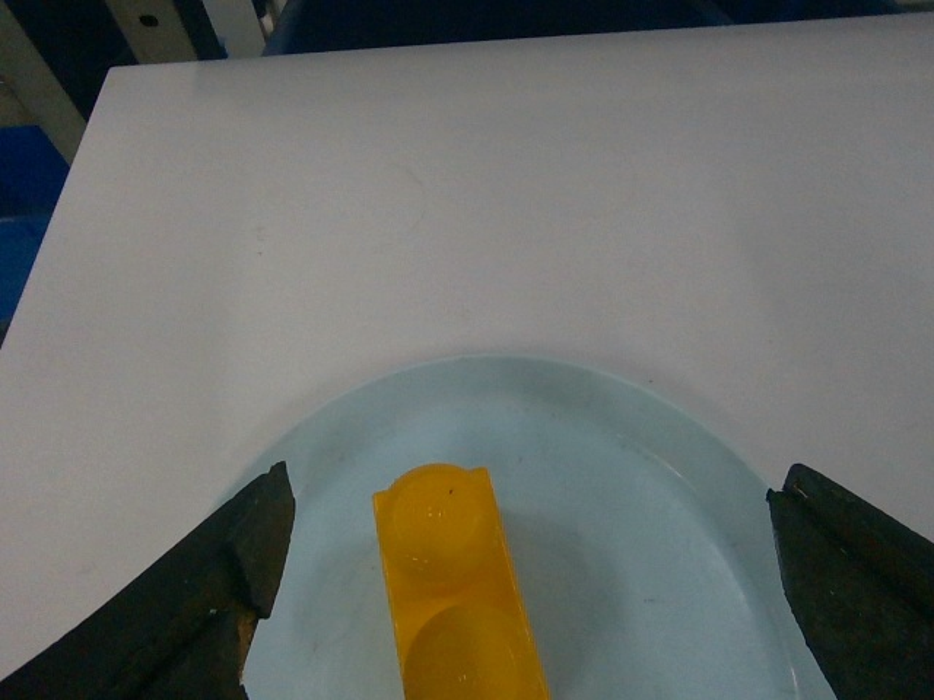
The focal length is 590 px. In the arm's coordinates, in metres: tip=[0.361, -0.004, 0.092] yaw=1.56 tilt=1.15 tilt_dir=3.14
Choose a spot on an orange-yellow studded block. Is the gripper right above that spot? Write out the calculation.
Orange-yellow studded block: pixel (454, 582)
Where the gripper would land: (526, 573)
Offset right in the image ≈ -0.016 m
Offset up in the image ≈ -0.005 m
Image right, in the arm's axes = (cos(yaw), sin(yaw)) = (cos(1.56), sin(1.56)) = (0.011, 1.000)
Image up, in the arm's axes = (-sin(yaw), cos(yaw)) = (-1.000, 0.011)
Move = offset right · image right + offset up · image up = -0.016 · (0.011, 1.000) + (-0.005) · (-1.000, 0.011) = (0.005, -0.016) m
New position = tip + move = (0.361, -0.004) + (0.005, -0.016) = (0.366, -0.020) m
Distance to move = √(0.005² + (-0.016)²) = 0.017 m
Lined up (within 0.02 m)? 0.017 < 0.02, so yes
